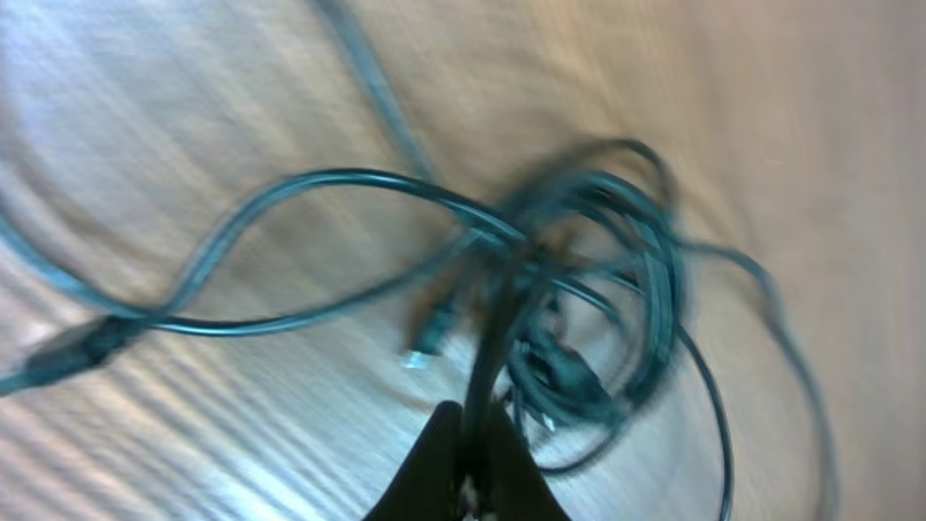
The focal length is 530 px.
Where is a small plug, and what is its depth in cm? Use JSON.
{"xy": [78, 352], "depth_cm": 12.5}
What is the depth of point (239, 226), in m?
0.131
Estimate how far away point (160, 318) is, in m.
0.131
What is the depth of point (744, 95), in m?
0.186
